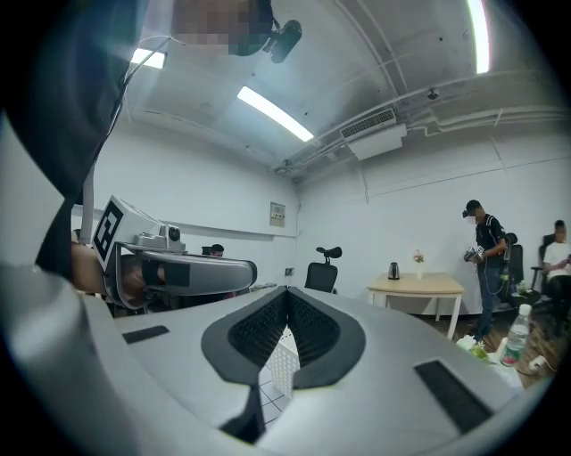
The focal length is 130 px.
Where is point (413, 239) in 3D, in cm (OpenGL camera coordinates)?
(193.7, -24.0, -163.7)

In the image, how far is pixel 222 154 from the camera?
2323 mm

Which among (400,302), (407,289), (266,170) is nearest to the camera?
(407,289)

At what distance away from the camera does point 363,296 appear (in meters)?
2.081

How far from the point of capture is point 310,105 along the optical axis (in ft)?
5.807

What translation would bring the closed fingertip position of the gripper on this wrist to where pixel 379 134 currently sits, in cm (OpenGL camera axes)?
(137.1, 141.0, -146.1)

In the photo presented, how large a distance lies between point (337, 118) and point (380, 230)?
2136 mm

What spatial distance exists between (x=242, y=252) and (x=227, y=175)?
5.070 feet

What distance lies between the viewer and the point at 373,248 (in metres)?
2.098

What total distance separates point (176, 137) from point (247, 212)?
1980 mm

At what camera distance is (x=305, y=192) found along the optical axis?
350.7 centimetres

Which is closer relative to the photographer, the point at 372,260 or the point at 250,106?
the point at 250,106

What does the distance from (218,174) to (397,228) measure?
3281 mm

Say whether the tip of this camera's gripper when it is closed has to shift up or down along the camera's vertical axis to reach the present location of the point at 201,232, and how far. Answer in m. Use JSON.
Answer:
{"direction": "down", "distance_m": 0.102}

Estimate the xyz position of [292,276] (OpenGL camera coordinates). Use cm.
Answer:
(8.0, -136.3, -331.5)

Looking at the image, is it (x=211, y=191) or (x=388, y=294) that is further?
(x=211, y=191)

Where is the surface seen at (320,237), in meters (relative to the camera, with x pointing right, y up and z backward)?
(0.713, -0.307, -2.963)

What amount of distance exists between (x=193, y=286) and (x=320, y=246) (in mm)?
2986

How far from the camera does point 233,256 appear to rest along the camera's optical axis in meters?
2.387

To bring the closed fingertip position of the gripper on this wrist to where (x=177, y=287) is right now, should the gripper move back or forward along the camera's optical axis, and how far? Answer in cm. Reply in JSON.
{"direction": "back", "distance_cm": 2.4}

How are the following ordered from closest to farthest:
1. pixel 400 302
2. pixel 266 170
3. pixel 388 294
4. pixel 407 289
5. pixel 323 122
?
pixel 407 289 → pixel 388 294 → pixel 400 302 → pixel 323 122 → pixel 266 170

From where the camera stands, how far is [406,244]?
170.9cm

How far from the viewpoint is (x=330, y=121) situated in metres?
2.062

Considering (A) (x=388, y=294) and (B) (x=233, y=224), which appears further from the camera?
(B) (x=233, y=224)

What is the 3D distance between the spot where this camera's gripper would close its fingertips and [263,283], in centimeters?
296.0

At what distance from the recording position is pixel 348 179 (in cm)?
260.2
